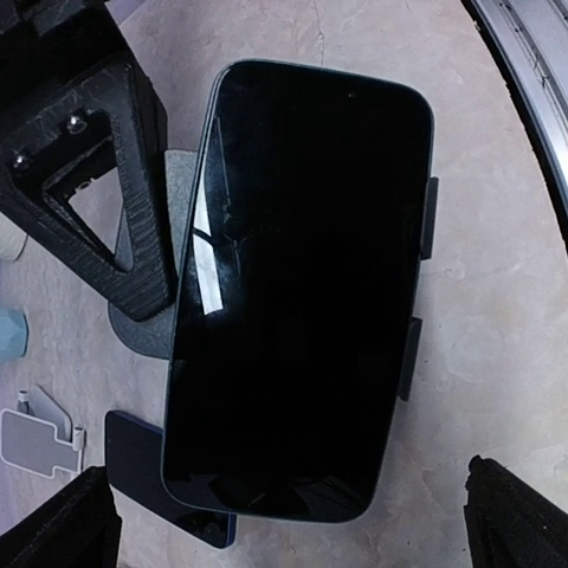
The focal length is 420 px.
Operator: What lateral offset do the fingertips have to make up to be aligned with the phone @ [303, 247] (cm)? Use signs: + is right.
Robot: 0.4
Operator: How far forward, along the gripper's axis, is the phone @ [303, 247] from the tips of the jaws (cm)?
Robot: 4.9
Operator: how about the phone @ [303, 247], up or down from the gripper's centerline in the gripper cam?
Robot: up
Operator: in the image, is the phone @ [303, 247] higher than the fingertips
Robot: yes
